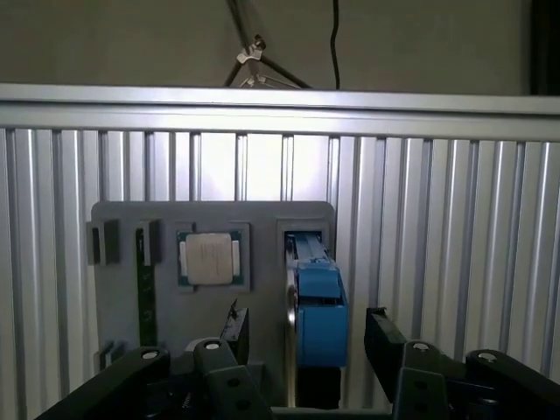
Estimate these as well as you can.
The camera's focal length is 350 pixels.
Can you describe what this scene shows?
Dark gripper fingers reach in from the bottom of the view toward a gray board that holds several parts, including a square chip, a thin green strip and a blue item. Behind the board is a ribbed metallic panel with a plain wall above it.

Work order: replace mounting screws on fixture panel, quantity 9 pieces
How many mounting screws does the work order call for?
9 pieces

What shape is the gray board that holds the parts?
It is roughly rectangular with rounded corners.

What's the additional depth of the small square chip at (210, 259) compared with the point at (318, 319) in inches?
about 5.2 in

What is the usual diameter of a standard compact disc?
A standard compact disc is 120 millimeters across.

Of the gray tray at (262, 218) and pixel (533, 390), which is a longer way from the camera?
the gray tray at (262, 218)

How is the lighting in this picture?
Dim overall, with a bright reflection on the panel

